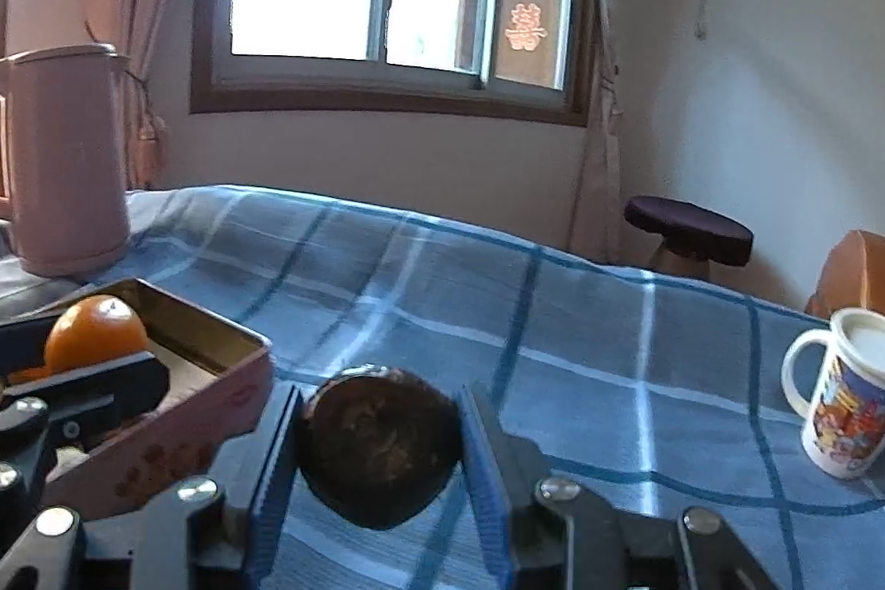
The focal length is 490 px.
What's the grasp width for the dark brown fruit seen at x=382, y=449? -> 3.8 centimeters
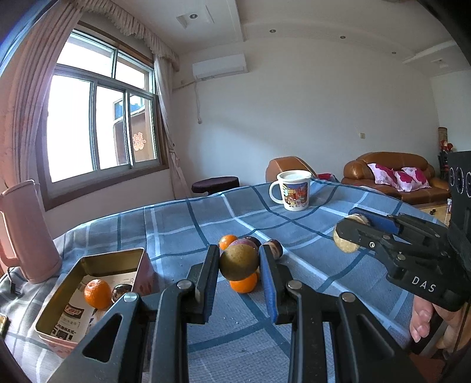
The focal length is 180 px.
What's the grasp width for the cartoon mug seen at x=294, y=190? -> 11.6 centimeters
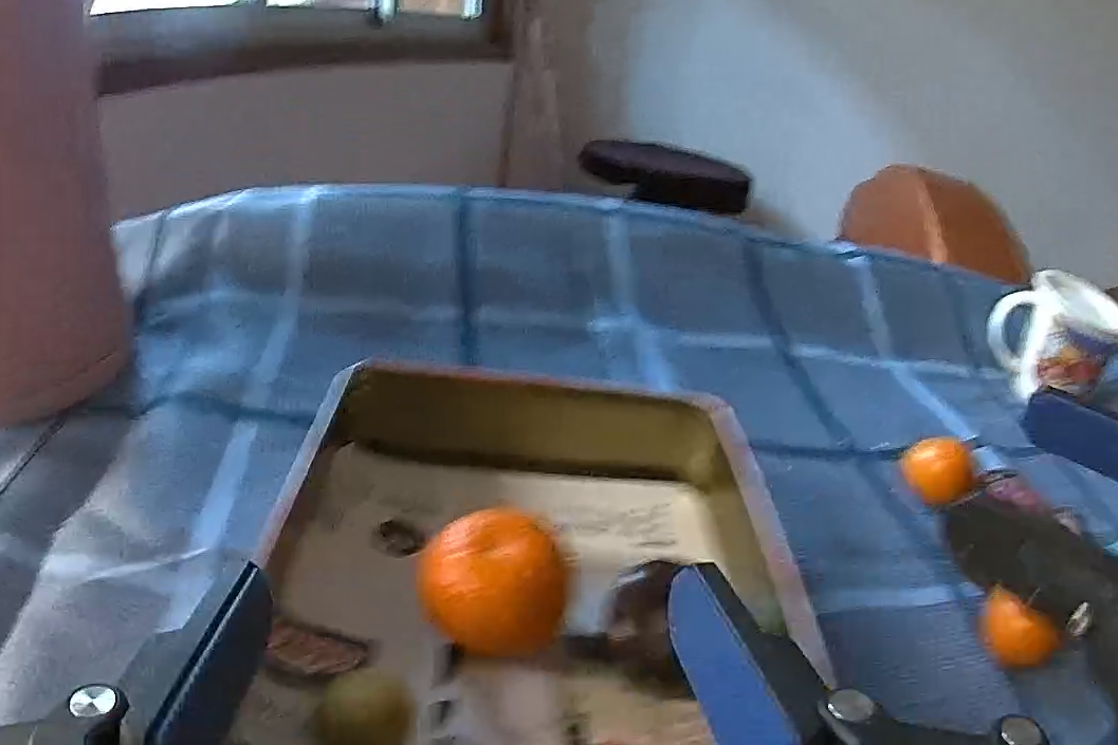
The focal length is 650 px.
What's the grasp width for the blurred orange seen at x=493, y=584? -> 4.5 centimeters
